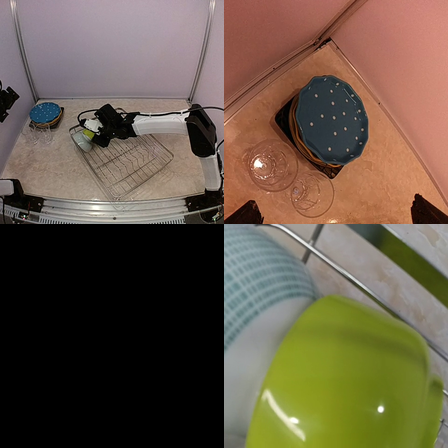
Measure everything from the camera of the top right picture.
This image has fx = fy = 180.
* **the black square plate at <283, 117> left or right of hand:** left
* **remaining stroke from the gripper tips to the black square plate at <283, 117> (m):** 0.26
